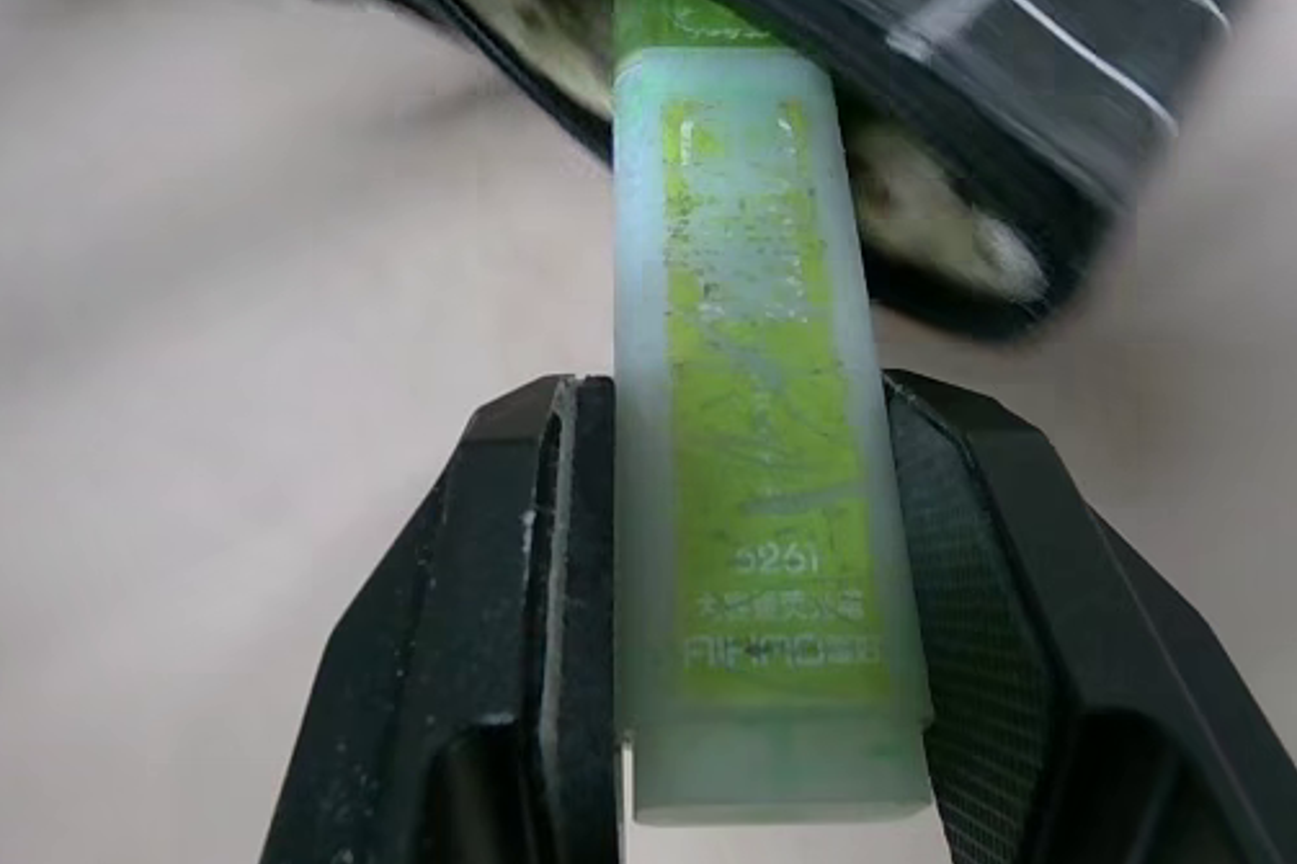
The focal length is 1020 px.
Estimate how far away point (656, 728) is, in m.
0.074
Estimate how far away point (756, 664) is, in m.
0.074
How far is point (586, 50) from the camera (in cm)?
14.1
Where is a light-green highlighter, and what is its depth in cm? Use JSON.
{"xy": [733, 197], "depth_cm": 10.4}
